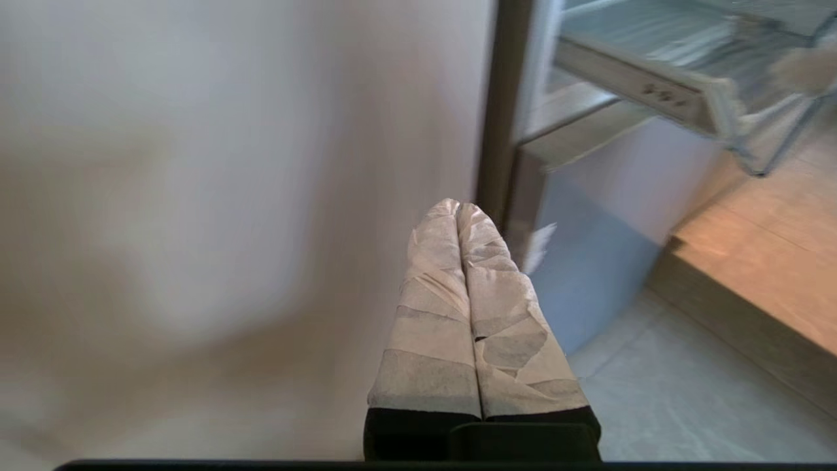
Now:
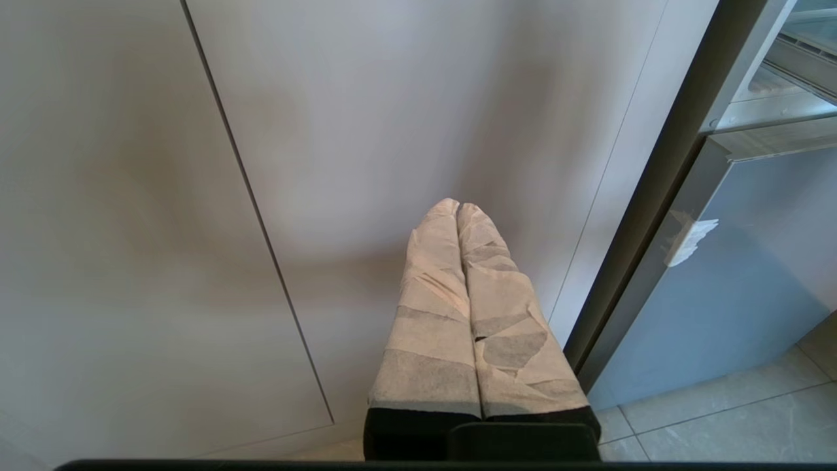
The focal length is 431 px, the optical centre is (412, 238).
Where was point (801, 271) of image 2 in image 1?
[631, 234]
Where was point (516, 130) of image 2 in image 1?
[313, 197]
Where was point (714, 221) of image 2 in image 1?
[551, 225]
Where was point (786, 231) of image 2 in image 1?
[612, 210]
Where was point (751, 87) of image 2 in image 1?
[544, 92]
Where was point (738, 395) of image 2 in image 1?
[612, 345]
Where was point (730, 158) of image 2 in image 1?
[547, 169]
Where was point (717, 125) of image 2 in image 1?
[524, 134]
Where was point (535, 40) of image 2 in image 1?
[295, 96]
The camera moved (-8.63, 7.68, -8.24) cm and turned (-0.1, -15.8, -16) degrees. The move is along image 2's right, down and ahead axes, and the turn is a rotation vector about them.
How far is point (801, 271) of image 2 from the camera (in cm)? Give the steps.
Match in image 1: (631, 234)
Lens distortion: small
With the camera's turn undone = (631, 234) rotated by (0.1, 15.8, 16) degrees = (799, 325)
Shift in y = 325 − 271 = 54 px
Pixels from centre = 325 − 238 = 87 px
Depth = (focal length × move down − pixels from centre × move ahead) / shift = (431 × 7.68 − 87 × (-8.24)) / 54 = (3310.08 − (-716.88)) / 54 = 4026.96 / 54 = 74.6 cm
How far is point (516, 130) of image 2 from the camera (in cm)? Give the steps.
Match in image 1: (313, 197)
Lens distortion: small
With the camera's turn undone = (313, 197) rotated by (0.1, 15.8, 16) degrees = (447, 188)
Shift in x = 447 − 516 = -69 px
Pixels from centre = 447 − 412 = 35 px
Depth = (focal length × move right − pixels from centre × move ahead) / shift = (431 × (-8.63) − 35 × (-8.24)) / (-69) = (-3719.53 − (-288.4)) / (-69) = -3431.13 / (-69) = 49.7 cm
